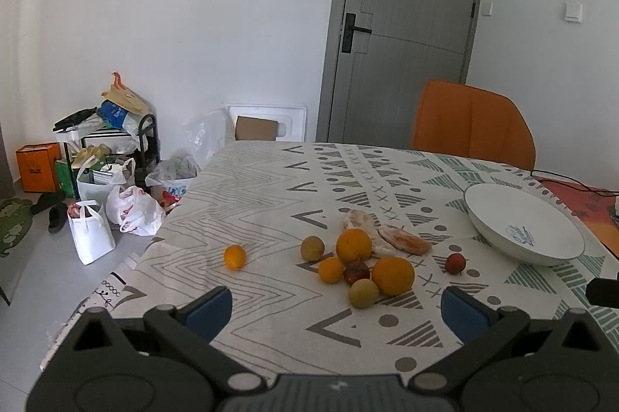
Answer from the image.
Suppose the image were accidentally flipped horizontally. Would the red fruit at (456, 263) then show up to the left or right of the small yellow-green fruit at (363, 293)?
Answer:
Left.
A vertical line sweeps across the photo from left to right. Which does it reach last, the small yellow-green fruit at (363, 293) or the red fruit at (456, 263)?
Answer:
The red fruit.
